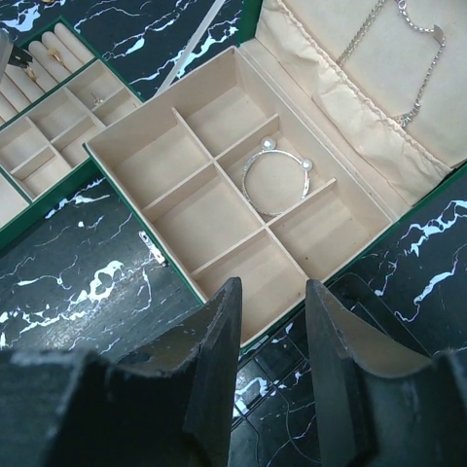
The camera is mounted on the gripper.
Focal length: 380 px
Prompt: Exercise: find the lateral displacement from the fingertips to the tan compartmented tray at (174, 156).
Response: Left: 10.2 cm.

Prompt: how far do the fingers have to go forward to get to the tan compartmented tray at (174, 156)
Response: 23.3 cm.

